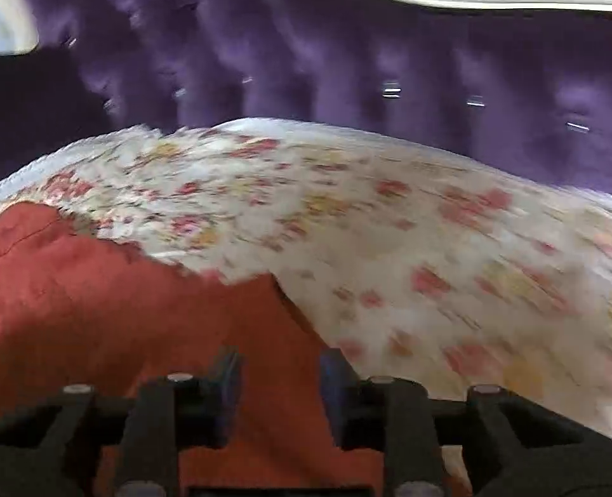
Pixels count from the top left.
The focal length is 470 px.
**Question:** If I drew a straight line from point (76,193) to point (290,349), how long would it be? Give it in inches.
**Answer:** Looks like 14.0 in.

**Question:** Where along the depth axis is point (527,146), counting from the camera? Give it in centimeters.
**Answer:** 36.8 cm, roughly.

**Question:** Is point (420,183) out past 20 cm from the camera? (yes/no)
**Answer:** Yes

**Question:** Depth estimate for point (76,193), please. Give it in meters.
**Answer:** I'd say 0.477 m.

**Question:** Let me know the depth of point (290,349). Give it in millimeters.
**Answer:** It's 242 mm away.

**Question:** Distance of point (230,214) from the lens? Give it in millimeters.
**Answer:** 395 mm or so.

